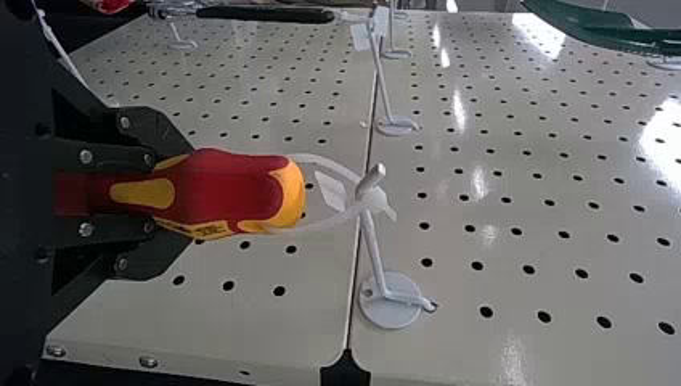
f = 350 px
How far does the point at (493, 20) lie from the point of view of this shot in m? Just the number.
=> 0.552
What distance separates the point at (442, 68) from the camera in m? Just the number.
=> 0.408
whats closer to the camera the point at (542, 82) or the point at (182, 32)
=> point at (542, 82)
